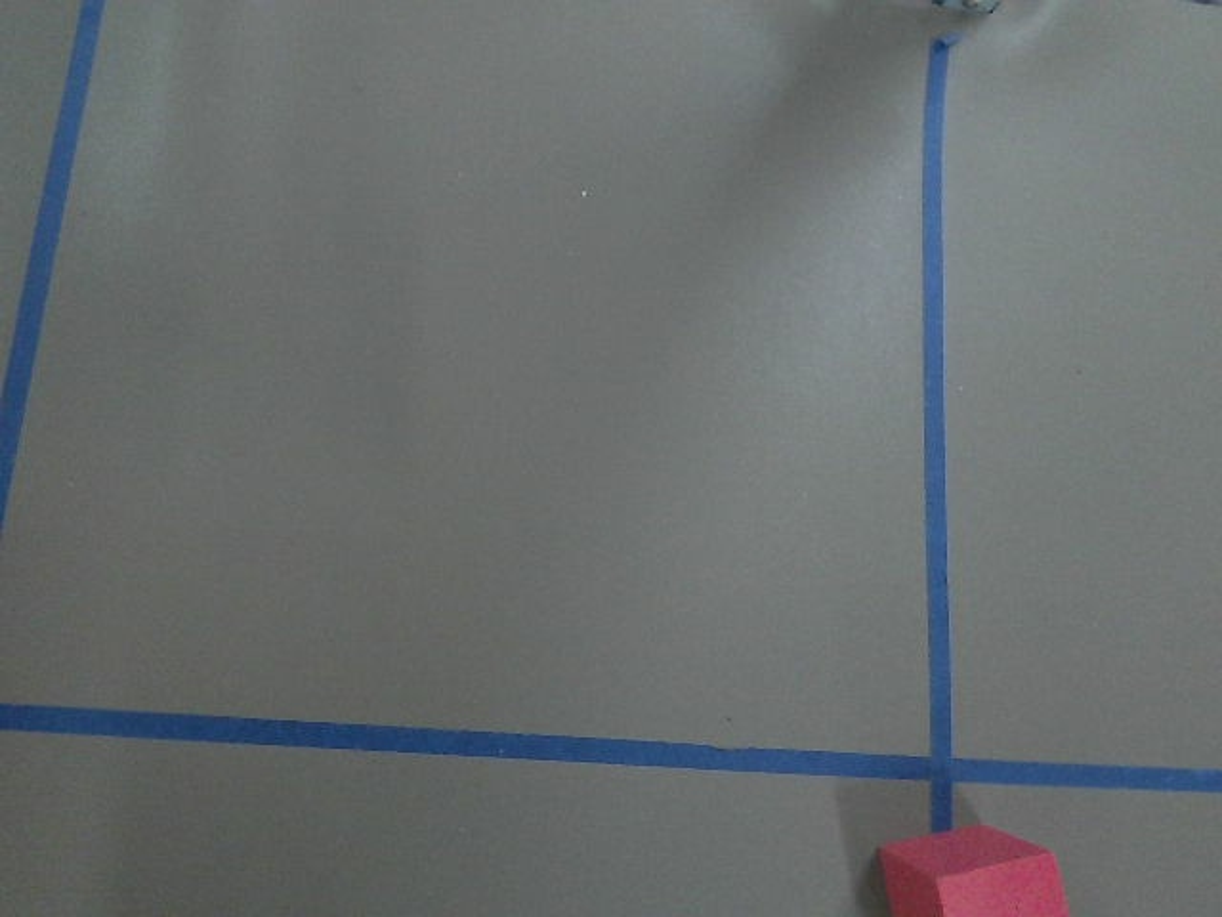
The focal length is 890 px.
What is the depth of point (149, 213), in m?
0.382
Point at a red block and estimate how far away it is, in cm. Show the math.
Pixel: (978, 870)
Edges: (884, 871), (1058, 871)
Apparent span = 1058 - 884 = 174 px
Real span ≈ 6.6 cm
Depth = focal length * real span / apparent span = 890 * 6.6 / 174 = 33.8 cm
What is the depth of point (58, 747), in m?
0.345
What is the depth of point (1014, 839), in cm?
35.6
